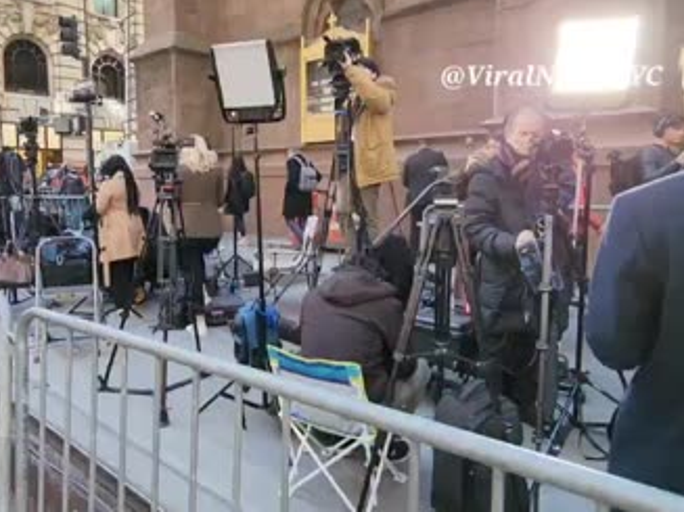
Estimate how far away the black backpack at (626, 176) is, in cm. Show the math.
Edge pixels: (616, 150), (616, 195)
Actual size ≈ 36.0 cm
Apparent size = 195 - 150 = 45 px
Focal length ≈ 660 px
Depth = focal length · actual size / apparent size = 660 · 36.0 / 45 = 528.0 cm
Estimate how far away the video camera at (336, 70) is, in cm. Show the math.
Edge pixels: (342, 38), (339, 103)
Actual size ≈ 38.5 cm
Apparent size = √((342 - 339)² + (103 - 38)²) = 65 px
Depth = focal length · actual size / apparent size = 660 · 38.5 / 65 = 390.9 cm
